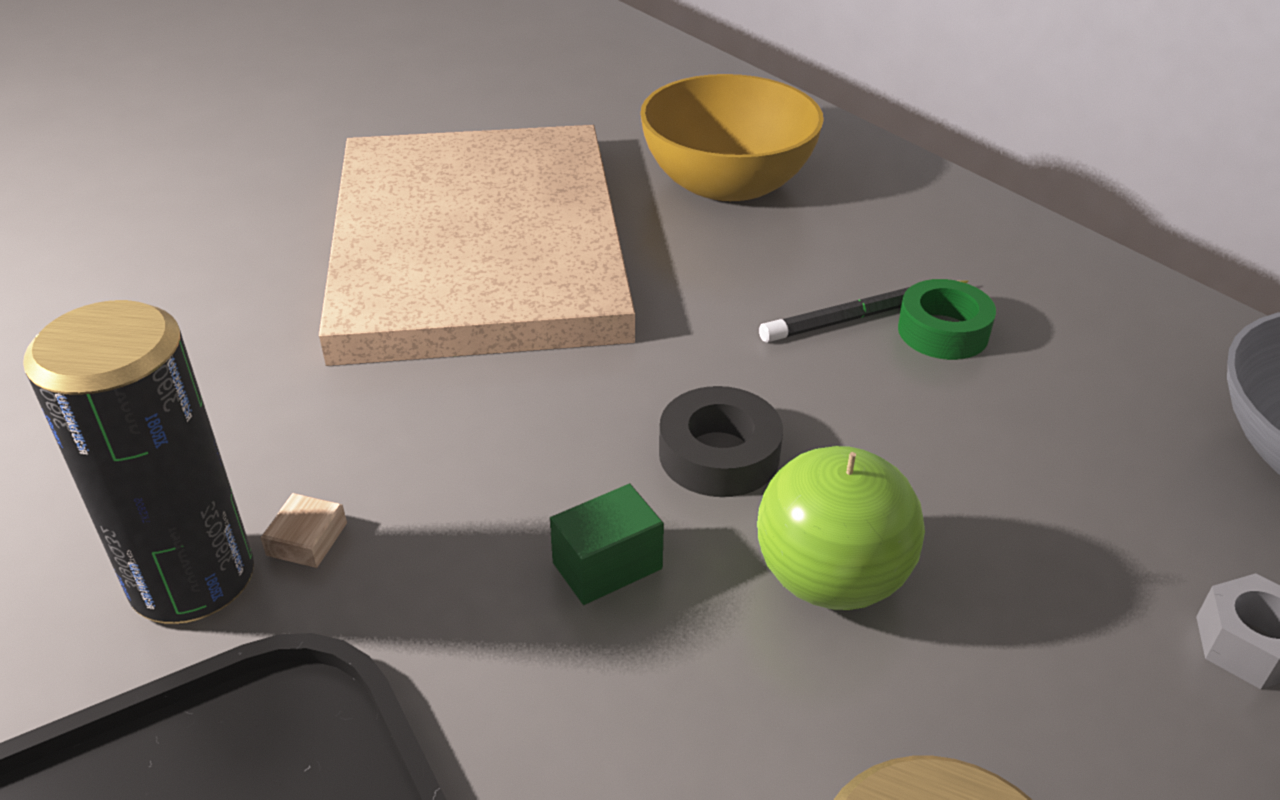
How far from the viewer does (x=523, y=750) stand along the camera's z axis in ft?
1.40

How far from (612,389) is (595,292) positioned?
63 millimetres

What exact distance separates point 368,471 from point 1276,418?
1.495 feet

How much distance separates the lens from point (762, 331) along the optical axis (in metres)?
0.62

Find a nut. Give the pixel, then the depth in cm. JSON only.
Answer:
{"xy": [1238, 639], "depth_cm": 44.6}

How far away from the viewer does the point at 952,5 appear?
1006 millimetres

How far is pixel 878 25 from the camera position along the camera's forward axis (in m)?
1.08

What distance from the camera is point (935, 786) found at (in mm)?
379

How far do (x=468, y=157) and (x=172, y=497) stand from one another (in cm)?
37.3

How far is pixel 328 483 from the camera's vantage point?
53.6 centimetres

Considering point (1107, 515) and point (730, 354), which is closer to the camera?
point (1107, 515)

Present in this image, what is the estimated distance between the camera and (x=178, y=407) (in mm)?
412

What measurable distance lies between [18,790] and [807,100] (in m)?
0.58

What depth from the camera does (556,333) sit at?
60.9 centimetres

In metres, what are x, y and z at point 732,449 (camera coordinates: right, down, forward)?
(0.044, 0.023, 0.529)

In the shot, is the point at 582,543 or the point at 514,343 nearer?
the point at 582,543

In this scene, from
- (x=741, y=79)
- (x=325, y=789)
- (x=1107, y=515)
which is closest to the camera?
(x=325, y=789)

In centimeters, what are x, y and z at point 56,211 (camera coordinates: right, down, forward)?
(-37.6, -12.2, 72.3)
